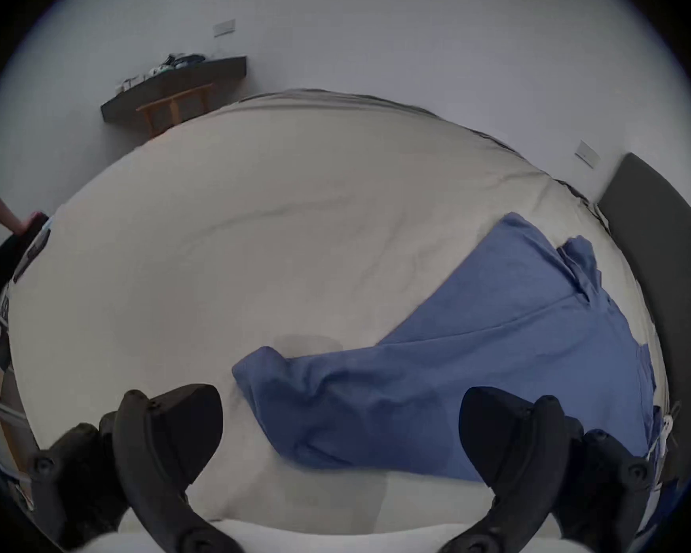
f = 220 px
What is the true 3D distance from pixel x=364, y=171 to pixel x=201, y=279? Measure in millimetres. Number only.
270
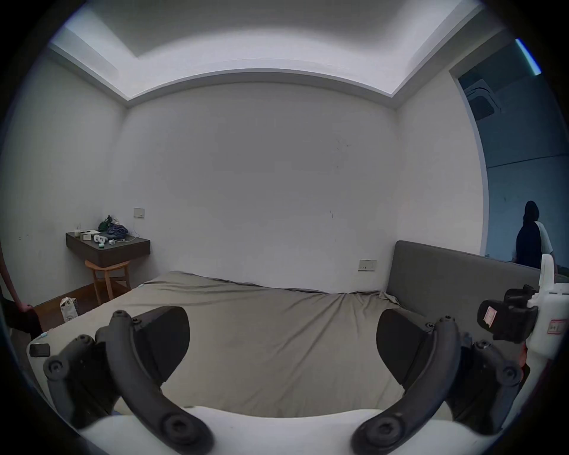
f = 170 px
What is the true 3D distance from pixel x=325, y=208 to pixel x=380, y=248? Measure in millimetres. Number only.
614
